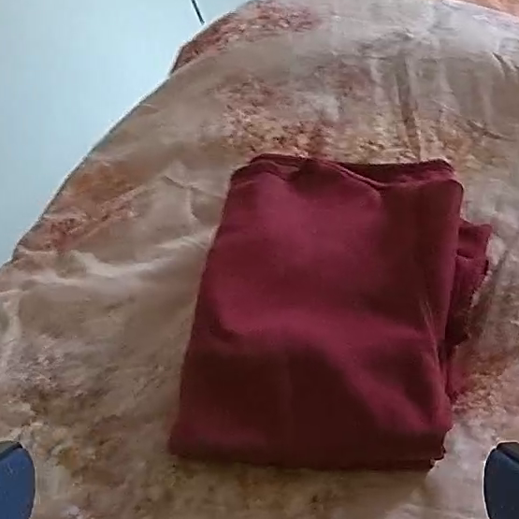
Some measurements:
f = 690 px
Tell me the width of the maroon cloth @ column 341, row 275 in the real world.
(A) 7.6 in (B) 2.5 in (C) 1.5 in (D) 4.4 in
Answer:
A
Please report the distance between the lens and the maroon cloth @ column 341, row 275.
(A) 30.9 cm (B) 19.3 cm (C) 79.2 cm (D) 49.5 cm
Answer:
D
